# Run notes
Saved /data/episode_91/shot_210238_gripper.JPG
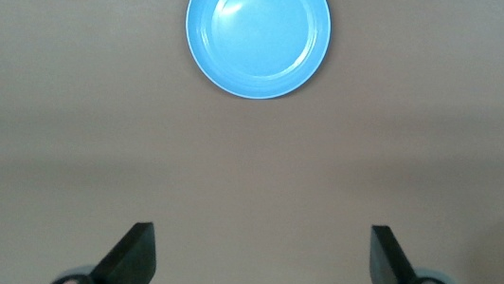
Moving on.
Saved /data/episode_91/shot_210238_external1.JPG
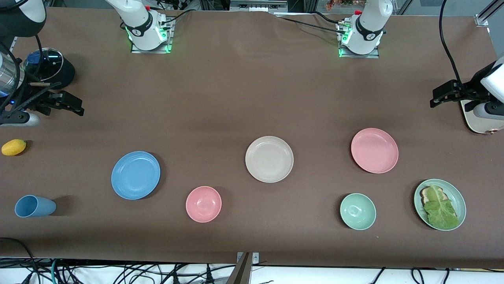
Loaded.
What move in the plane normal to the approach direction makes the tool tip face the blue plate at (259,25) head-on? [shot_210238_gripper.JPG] Left 2.9 cm, then up 12.4 cm.
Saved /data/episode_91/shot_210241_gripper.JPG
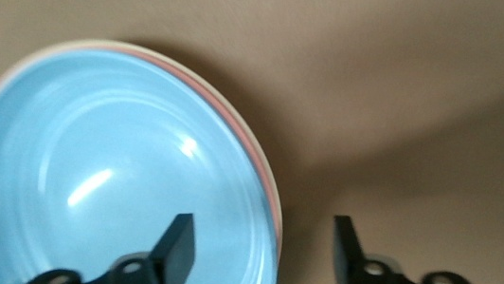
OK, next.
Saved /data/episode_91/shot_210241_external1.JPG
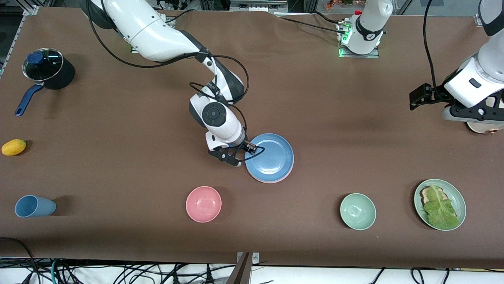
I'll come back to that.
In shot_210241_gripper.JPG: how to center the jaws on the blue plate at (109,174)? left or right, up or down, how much Left 9.8 cm, then up 0.8 cm.
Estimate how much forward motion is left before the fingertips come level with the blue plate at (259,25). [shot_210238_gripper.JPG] Roughly 37.4 cm.
